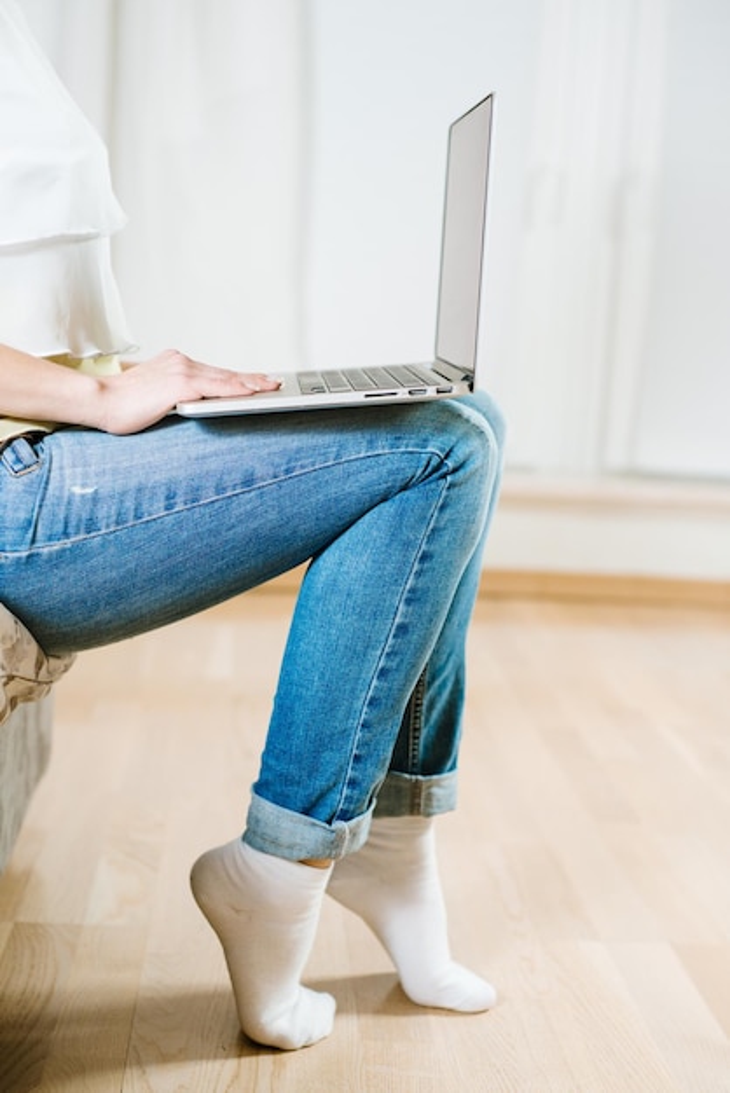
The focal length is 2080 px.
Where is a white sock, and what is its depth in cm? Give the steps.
Location: (266, 940)
Opposite edges: (236, 840), (297, 1046)
Size in the image = sqrt((297 - 236)^2 + (1046 - 840)^2) = 215 px
Real size: about 16.0 cm
Distance from the camera = focal length * real size / size in the image = 2080 * 16.0 / 215 = 154.8 cm
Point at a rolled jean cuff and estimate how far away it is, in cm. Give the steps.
Location: (301, 833)
Opposite edges: (247, 826), (365, 838)
Size in the image = sqrt((365 - 247)^2 + (838 - 826)^2) = 119 px
Real size: about 8.6 cm
Distance from the camera = focal length * real size / size in the image = 2080 * 8.6 / 119 = 150.3 cm
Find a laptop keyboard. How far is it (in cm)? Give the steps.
Location: (367, 379)
Opposite edges: (299, 383), (449, 384)
Size in the image = sqrt((449 - 299)^2 + (384 - 383)^2) = 150 px
Real size: about 10.8 cm
Distance from the camera = focal length * real size / size in the image = 2080 * 10.8 / 150 = 149.8 cm
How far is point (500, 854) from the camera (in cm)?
203.7
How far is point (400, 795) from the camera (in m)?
1.63
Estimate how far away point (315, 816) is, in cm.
149.6
